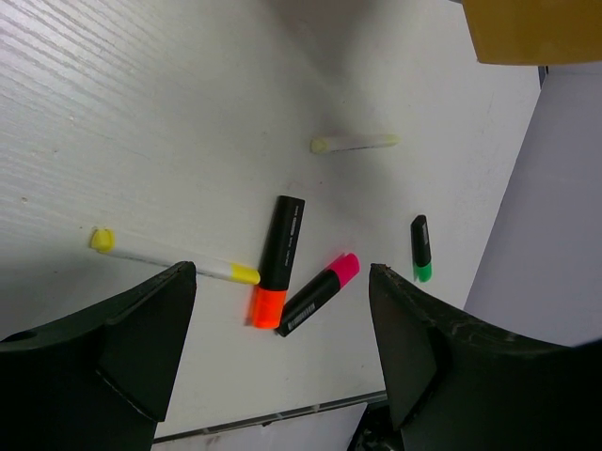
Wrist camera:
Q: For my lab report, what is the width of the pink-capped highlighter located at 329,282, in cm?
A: 2.4 cm
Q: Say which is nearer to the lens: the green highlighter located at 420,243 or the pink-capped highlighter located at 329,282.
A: the pink-capped highlighter
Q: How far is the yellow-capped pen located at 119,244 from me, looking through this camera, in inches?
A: 7.9 in
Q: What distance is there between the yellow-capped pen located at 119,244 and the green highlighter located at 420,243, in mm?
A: 388 mm
